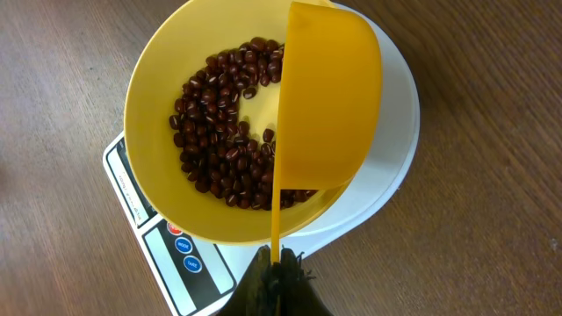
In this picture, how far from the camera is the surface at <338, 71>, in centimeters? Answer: The camera is separated from the surface at <338, 71> by 9.9 cm.
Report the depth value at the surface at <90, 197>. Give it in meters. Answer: The estimated depth of the surface at <90, 197> from the camera is 0.251 m.
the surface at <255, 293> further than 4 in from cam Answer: No
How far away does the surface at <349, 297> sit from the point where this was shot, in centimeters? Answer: From where the picture was taken, the surface at <349, 297> is about 18.2 cm away.
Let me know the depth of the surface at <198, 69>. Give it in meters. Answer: The range from the camera to the surface at <198, 69> is 0.166 m.
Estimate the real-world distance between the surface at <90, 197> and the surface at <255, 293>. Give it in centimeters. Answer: Going straight from the surface at <90, 197> to the surface at <255, 293> covers 24.9 cm.
